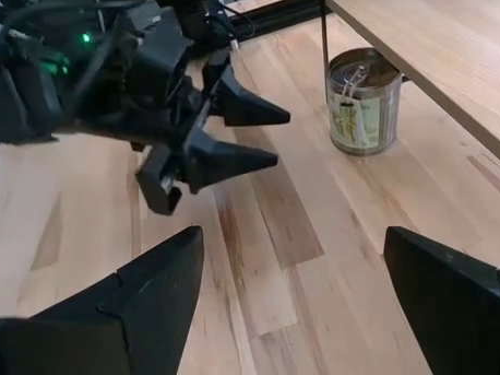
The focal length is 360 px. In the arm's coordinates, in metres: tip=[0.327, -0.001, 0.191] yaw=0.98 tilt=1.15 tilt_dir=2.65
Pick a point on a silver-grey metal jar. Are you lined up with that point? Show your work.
Silver-grey metal jar: pixel (364, 81)
Where the gripper would land if it went straight down: below the image
Gap right in the image ~ 0.064 m
Gap up in the image ~ 0.251 m
Image right, in the arm's axes = (cos(yaw), sin(yaw)) = (cos(0.98), sin(0.98)) = (0.557, 0.830)
Image up, in the arm's axes = (-sin(yaw), cos(yaw)) = (-0.830, 0.557)
Move = gap right * image right + gap up * image up = 0.064 * (0.557, 0.830) + 0.251 * (-0.830, 0.557) = (-0.173, 0.193) m
Target = tip + move = (0.327, -0.001) + (-0.173, 0.193) = (0.154, 0.192) m
Length of the move = sqrt((-0.173)**2 + 0.193**2) = 0.259 m
Lined up (within 0.02 m)? 0.259 >= 0.02, so no
